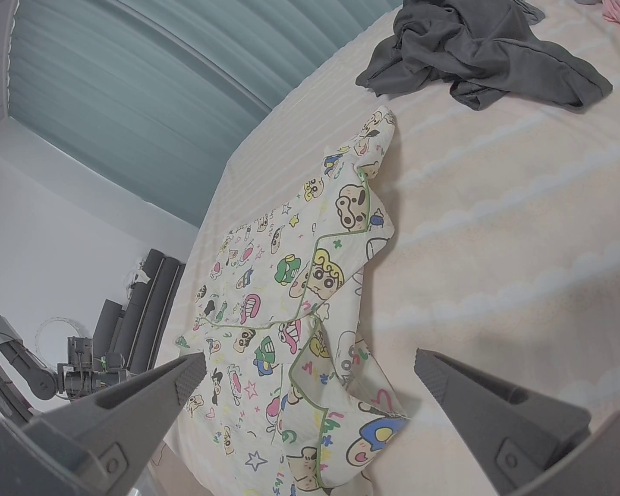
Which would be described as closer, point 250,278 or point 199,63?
point 250,278

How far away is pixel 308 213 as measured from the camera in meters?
0.350

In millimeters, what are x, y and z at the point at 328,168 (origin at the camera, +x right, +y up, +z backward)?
(29, 125, -340)

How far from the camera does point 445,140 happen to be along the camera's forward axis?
22.2 centimetres

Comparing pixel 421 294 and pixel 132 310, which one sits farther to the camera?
pixel 132 310

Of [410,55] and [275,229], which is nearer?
[410,55]

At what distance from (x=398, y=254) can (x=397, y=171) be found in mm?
114

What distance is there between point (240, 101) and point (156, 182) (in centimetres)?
122.9

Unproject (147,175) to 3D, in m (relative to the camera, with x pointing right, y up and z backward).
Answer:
(-1.561, 0.687, -1.783)

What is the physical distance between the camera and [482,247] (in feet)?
0.508

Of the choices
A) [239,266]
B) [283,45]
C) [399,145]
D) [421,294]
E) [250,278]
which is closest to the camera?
[421,294]

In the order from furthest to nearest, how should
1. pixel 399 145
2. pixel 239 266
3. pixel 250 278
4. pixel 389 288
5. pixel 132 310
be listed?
pixel 132 310, pixel 239 266, pixel 250 278, pixel 399 145, pixel 389 288

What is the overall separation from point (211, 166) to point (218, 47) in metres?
0.964

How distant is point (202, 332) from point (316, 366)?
356 mm

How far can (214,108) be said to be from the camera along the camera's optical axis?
4.334ft

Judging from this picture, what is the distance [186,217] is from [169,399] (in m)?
2.621

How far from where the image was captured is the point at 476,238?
0.529 ft

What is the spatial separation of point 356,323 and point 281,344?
112mm

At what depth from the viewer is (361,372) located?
18.2cm

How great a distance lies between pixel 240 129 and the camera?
1.466m

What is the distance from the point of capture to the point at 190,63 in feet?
3.399

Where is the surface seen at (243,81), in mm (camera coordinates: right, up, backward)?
(-415, 1055, -1176)

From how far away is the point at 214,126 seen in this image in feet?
4.714
